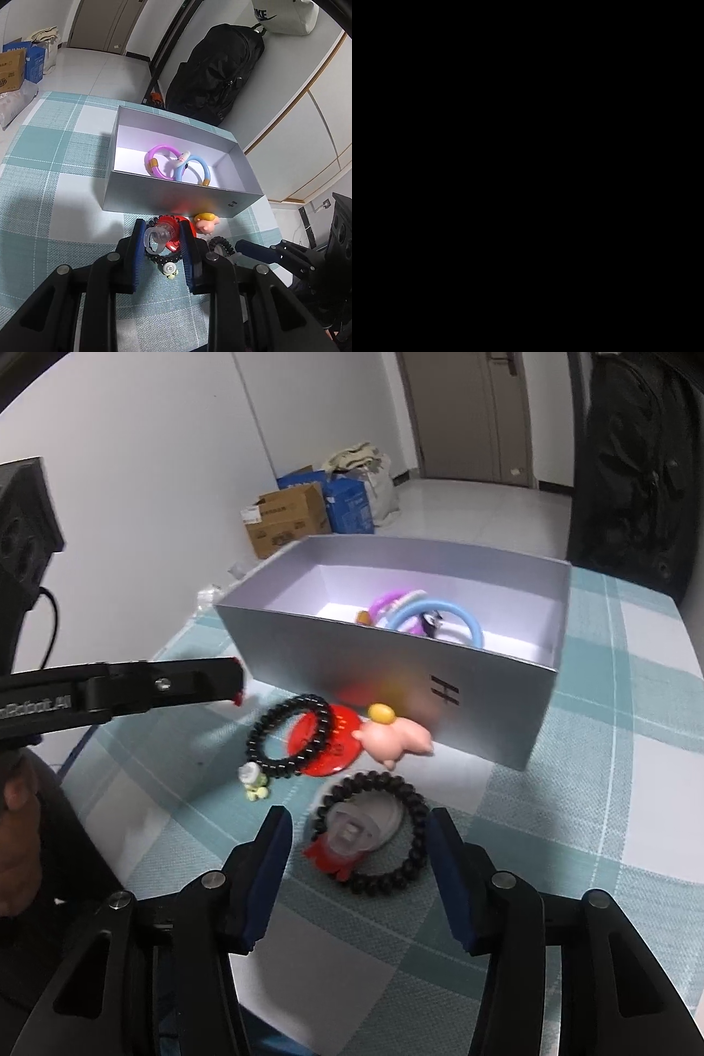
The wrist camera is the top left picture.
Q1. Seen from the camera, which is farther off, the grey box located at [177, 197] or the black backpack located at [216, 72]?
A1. The black backpack, I'd say.

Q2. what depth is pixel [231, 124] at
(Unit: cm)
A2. About 53.8 cm.

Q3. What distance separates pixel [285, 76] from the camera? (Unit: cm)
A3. 33.3 cm, roughly.

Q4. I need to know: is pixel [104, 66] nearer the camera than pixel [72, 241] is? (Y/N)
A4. N

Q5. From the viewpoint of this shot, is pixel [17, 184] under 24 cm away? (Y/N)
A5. Y

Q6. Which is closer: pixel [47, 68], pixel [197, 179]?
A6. Pixel [197, 179], by the look of it.

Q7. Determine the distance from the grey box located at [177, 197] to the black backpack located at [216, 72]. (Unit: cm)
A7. My estimate is 42.6 cm.

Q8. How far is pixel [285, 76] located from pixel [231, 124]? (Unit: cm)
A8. The distance is about 26.2 cm.

